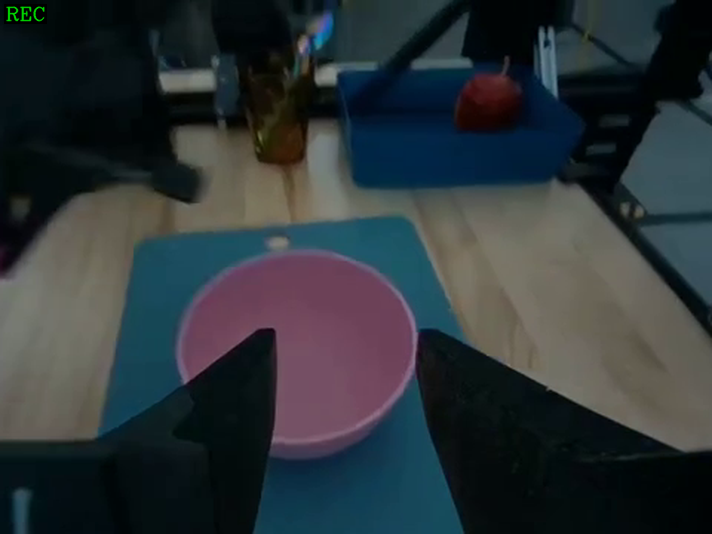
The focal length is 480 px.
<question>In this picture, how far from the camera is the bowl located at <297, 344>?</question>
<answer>0.353 metres</answer>
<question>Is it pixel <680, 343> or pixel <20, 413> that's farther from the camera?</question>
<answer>pixel <680, 343></answer>
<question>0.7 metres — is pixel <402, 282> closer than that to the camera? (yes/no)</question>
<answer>yes</answer>
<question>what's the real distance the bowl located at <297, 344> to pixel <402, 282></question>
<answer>0.131 metres</answer>
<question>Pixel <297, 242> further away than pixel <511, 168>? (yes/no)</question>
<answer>no</answer>
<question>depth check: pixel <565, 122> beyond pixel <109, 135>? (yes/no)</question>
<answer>yes</answer>
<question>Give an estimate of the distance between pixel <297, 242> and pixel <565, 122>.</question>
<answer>0.337 metres</answer>
